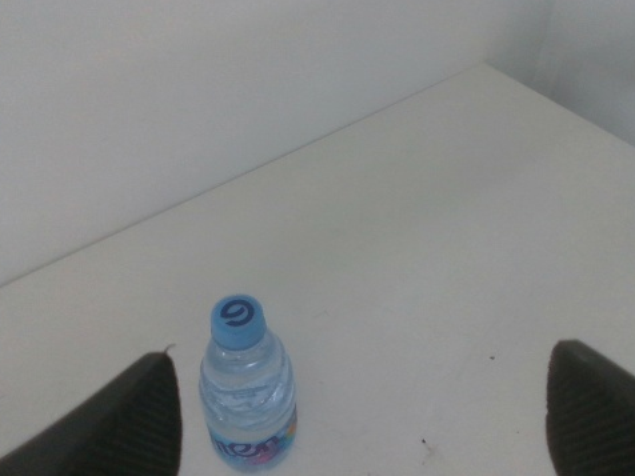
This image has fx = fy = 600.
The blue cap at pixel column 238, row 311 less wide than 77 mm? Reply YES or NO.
YES
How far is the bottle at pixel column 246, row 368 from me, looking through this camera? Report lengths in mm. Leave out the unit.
371
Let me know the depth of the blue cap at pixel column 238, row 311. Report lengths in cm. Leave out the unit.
35
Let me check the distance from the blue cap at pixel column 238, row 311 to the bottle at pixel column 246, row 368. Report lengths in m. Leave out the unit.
0.04
